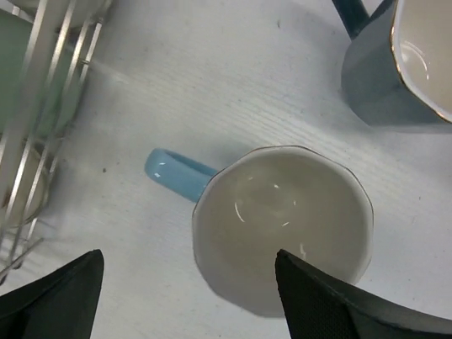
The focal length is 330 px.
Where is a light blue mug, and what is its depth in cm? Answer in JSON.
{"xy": [287, 198], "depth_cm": 24.8}
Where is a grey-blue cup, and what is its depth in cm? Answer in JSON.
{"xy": [397, 66], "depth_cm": 13.6}
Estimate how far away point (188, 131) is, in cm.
26.0
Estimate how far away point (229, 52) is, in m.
0.25
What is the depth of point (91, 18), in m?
0.22
